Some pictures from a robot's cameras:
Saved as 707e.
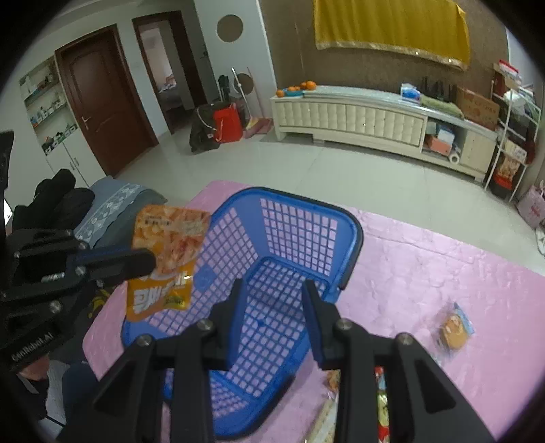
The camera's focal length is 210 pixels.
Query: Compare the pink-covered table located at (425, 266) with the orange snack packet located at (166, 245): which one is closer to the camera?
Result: The orange snack packet.
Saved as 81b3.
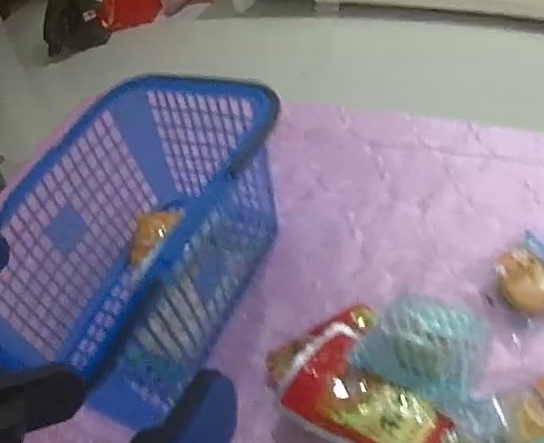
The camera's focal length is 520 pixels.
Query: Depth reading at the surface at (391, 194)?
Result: 0.446 m.
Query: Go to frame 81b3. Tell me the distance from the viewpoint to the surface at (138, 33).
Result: 1.903 m.
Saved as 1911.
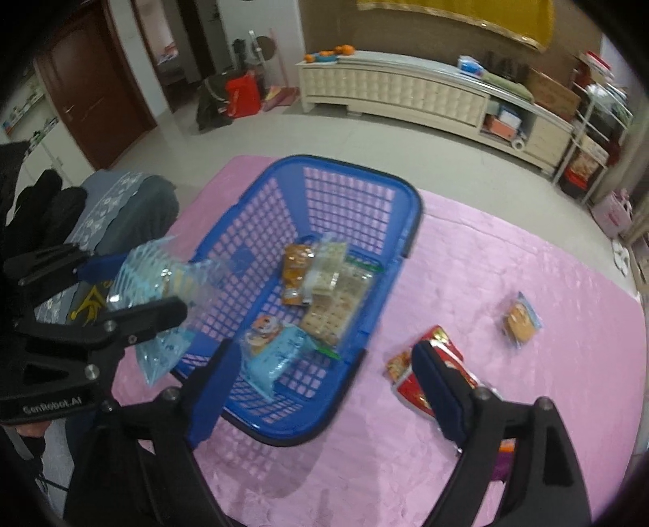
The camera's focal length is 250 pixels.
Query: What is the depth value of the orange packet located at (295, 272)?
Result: 0.332 m.
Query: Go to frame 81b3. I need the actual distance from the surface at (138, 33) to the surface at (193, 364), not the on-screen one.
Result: 1.827 m.
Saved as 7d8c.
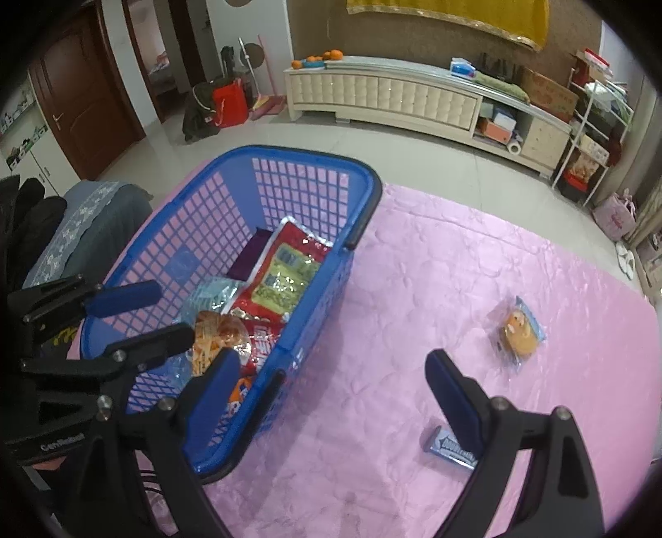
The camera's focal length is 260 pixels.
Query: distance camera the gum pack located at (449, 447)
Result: 0.173 m.
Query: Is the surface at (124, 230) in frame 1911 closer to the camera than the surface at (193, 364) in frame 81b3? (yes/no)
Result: No.
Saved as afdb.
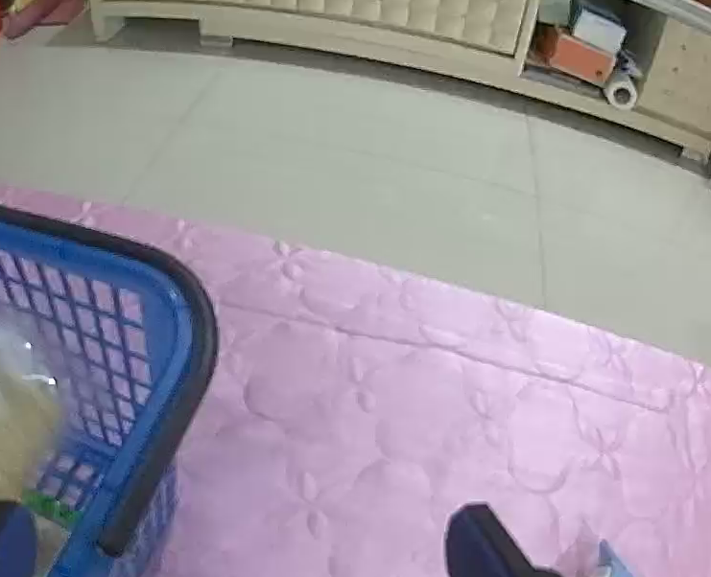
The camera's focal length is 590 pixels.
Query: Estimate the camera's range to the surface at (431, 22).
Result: 1.308 m.
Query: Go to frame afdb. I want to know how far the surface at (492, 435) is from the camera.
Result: 0.298 m.
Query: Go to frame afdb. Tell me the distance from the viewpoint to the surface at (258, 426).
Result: 0.283 m.
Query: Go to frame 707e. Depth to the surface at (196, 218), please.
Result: 0.136 m.
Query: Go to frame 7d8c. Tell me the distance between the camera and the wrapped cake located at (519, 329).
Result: 0.216 m.
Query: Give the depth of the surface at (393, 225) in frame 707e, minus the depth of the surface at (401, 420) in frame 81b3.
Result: 0.065 m.
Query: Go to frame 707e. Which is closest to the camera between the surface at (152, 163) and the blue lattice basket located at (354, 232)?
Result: The blue lattice basket located at (354, 232).
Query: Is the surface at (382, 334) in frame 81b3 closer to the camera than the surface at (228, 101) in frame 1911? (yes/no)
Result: Yes.
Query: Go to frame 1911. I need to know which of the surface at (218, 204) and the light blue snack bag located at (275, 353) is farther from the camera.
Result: The surface at (218, 204).
